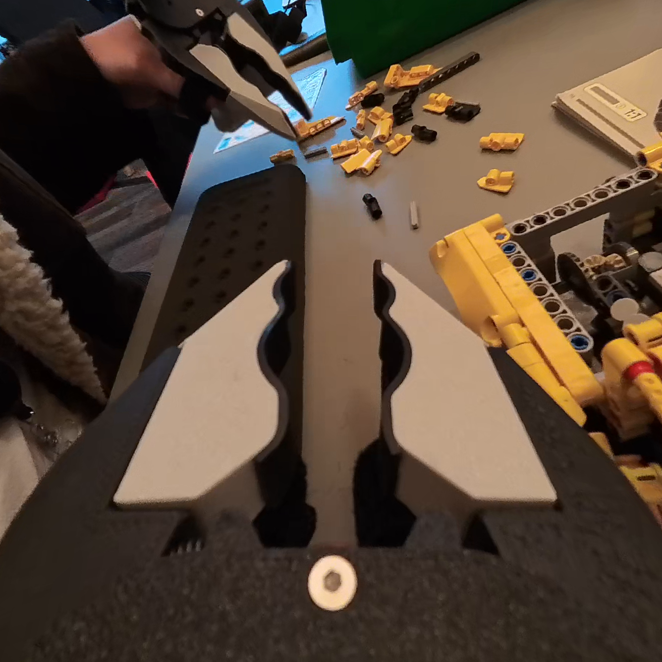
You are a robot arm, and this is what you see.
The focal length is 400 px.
Assess if the spot at (377, 31) is at a larger distance from the camera than the instruction booklet at (611, 105).
yes
How far is it from the spot at (6, 296) over to the instruction booklet at (611, 105) (cm)? Number only.
36.0
What's the camera's distance to the spot at (228, 113) (cm)? Number only.
33.8
Say the depth of the spot at (597, 112). (Unit: cm) Number only.
22.5
depth of the spot at (6, 296)
(Unit: cm) Number only.
21.9
does the spot at (601, 331) sit closer to the lens than the spot at (39, 431) does
yes
